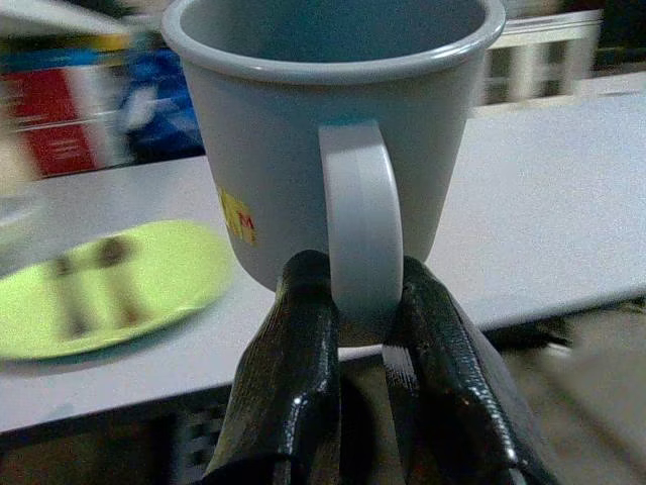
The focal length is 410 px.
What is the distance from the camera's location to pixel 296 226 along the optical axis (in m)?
0.11

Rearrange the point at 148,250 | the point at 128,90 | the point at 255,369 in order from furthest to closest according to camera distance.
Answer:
the point at 128,90
the point at 148,250
the point at 255,369

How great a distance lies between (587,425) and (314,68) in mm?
1135

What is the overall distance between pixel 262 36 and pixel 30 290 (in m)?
0.32

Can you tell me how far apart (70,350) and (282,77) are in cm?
27.3

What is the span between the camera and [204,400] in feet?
0.81

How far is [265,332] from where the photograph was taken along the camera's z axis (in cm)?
6.7

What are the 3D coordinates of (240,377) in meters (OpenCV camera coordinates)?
(-0.013, 0.022, 0.063)

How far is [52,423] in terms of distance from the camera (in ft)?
0.75

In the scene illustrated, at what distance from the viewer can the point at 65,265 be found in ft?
1.22

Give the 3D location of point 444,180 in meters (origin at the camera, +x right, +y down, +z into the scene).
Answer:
(0.036, -0.017, 0.120)

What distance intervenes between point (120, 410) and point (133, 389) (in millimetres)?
13

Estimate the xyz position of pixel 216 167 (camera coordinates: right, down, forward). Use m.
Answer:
(-0.031, -0.020, 0.119)

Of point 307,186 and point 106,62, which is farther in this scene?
point 106,62

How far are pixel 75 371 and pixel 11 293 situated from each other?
5.03 inches

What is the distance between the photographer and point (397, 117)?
8.8cm

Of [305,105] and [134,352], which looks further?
[134,352]

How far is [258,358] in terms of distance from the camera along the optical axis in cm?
6.3

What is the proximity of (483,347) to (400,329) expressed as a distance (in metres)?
0.01

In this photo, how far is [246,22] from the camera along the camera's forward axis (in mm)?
131

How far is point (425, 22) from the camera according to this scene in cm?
13.0

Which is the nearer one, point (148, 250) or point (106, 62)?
point (148, 250)

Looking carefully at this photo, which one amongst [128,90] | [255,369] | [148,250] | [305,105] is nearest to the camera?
[255,369]
